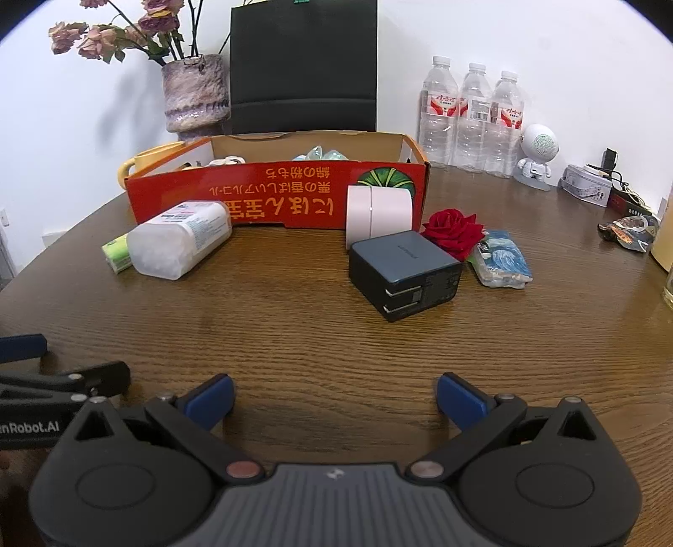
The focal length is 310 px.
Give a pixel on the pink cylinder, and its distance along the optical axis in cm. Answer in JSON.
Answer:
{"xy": [379, 211], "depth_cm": 22.4}

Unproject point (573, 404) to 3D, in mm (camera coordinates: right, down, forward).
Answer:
(70, 30, 70)

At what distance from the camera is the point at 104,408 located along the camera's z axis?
67mm

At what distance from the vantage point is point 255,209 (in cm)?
28.6

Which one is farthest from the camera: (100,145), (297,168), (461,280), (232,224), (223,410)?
(100,145)

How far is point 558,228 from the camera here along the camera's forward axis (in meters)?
0.34

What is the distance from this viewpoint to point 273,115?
1.459ft

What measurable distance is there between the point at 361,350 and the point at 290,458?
73 mm

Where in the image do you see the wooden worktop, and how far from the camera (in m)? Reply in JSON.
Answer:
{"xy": [295, 328], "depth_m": 0.188}

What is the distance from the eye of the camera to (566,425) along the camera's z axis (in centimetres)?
6.8

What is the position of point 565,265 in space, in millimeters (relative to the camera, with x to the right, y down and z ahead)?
(232, -39, 257)

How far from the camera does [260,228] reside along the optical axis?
0.991ft

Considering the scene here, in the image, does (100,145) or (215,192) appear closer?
(215,192)

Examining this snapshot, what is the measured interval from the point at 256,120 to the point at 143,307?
0.40 meters

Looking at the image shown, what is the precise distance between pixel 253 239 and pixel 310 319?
12.8cm

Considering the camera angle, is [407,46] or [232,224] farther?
[407,46]

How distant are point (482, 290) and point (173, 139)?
707 mm

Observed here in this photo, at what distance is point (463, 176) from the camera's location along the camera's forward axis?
49.2cm

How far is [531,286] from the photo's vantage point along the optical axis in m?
0.23

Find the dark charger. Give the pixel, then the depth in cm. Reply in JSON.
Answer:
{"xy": [403, 274], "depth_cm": 18.0}
